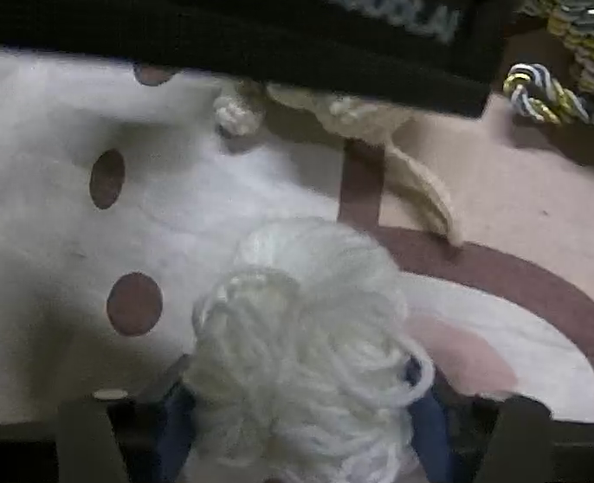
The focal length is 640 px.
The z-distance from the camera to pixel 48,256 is 0.218 meters.
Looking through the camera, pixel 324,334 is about 0.122 meters away.
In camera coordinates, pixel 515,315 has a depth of 0.160 meters.
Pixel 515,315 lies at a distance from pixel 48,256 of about 0.157 meters.
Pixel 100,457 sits 0.077 meters from the camera.
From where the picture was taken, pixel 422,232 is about 0.171 meters away.
